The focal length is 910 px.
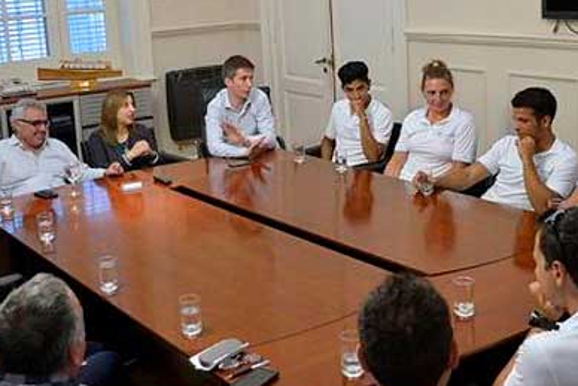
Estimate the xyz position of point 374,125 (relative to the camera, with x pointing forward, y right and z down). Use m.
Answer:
(5.14, 0.49, -0.38)

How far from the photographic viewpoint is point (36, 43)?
271 inches

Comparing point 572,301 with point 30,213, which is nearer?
point 572,301

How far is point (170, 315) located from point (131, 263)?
1.83 ft

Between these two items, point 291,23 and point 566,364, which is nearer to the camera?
point 566,364

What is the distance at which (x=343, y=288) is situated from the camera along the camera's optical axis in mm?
2952

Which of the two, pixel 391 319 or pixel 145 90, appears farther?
pixel 145 90

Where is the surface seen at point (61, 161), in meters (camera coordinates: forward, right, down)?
(4.76, -1.18, -0.16)

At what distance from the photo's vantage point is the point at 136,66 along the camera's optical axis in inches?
277

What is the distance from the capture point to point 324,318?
2733mm

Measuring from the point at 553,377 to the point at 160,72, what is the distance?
5.48 m

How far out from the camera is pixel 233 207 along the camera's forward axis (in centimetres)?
401

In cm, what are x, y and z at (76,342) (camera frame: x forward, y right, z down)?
(196, -45, 31)

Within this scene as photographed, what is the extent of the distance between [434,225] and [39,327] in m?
1.93

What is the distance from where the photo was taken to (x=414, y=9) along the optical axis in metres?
5.81

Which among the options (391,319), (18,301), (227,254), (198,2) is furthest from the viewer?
(198,2)

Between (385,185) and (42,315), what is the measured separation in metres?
2.44

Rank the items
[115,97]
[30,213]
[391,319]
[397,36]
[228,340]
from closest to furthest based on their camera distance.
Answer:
1. [391,319]
2. [228,340]
3. [30,213]
4. [115,97]
5. [397,36]

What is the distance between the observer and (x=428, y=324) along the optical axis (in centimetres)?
160

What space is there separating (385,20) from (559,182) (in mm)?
2486

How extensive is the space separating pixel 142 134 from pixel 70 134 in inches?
60.5

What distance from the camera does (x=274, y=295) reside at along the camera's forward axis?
115 inches

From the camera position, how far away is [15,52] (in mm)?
6773
